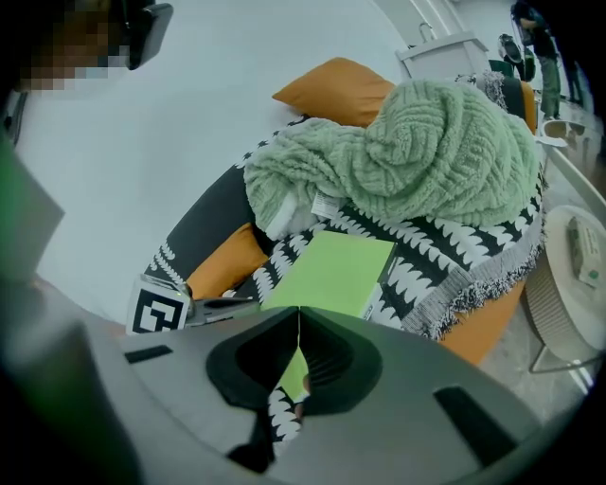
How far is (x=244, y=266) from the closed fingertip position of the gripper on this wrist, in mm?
303

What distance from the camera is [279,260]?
364mm

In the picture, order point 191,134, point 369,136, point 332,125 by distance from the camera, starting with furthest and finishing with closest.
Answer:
point 191,134
point 332,125
point 369,136

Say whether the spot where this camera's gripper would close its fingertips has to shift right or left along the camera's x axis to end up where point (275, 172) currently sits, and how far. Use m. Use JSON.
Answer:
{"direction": "left", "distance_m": 0.063}

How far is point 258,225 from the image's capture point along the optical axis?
390 mm

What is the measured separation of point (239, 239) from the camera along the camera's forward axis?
411 millimetres

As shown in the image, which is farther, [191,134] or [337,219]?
[191,134]

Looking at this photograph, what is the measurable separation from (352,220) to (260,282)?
272 mm

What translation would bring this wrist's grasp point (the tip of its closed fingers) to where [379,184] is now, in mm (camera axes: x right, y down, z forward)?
(127, -136, 95)

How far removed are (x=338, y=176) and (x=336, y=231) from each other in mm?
113

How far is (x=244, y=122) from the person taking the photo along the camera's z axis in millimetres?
418

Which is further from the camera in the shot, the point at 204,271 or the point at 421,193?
the point at 204,271

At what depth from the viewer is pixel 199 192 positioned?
0.46 meters

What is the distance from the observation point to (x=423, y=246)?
16.5cm

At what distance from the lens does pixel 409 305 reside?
0.14 meters

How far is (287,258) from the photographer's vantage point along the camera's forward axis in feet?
1.19

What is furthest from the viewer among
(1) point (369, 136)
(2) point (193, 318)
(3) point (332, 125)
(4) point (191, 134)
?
(4) point (191, 134)

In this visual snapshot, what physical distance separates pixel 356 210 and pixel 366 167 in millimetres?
102

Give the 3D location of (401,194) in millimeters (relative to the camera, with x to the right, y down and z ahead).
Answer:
(147, -63, 183)

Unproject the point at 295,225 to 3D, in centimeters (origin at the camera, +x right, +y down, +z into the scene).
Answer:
(-1.9, -3.1, 39.2)

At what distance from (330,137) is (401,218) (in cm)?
20.2

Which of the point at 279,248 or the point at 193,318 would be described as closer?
the point at 193,318

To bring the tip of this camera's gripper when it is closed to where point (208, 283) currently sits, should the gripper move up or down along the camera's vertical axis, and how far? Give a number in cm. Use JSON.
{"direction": "down", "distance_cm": 8.6}

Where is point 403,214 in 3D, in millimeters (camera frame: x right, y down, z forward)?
(150, -33, 185)

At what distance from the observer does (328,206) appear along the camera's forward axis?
1.025 ft

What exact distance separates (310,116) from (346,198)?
14.14 inches

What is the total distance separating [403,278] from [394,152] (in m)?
0.17
